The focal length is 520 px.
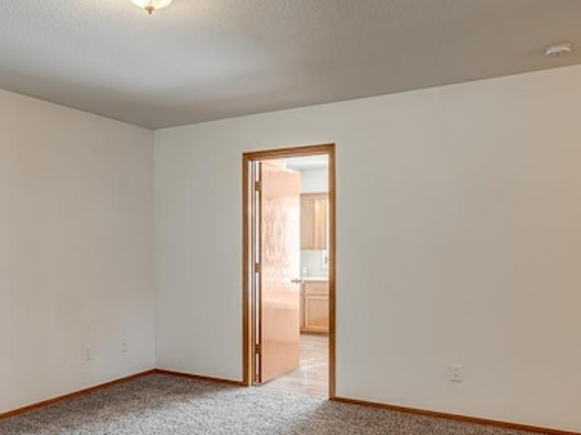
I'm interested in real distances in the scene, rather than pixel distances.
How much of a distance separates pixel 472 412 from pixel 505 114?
84.7 inches

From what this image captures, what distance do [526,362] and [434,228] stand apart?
3.68 ft

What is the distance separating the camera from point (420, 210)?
3.98 m

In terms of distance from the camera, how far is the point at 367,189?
420 cm

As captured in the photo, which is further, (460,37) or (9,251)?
(9,251)

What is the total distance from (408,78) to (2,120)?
302 centimetres

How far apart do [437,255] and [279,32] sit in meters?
2.00

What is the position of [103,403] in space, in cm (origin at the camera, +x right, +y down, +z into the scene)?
(-154, 154, 414)

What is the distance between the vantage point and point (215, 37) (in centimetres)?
296

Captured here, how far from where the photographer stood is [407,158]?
407 centimetres

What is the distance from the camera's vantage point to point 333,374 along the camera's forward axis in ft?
14.0

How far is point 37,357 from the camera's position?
160 inches

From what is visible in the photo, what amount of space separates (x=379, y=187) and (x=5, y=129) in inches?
114

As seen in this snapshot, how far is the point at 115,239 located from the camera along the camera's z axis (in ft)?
15.8

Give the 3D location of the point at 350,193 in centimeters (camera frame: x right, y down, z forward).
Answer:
(48, -18, 425)

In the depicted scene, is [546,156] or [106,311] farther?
[106,311]

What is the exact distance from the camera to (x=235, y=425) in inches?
144

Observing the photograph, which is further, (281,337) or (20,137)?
(281,337)

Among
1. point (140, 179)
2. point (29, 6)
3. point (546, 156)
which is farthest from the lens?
point (140, 179)

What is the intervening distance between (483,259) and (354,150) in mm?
1312

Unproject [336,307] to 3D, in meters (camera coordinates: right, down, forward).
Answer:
(0.38, 0.75, 4.26)

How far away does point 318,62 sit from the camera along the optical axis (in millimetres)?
3391

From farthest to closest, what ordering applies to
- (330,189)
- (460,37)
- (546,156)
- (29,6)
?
1. (330,189)
2. (546,156)
3. (460,37)
4. (29,6)
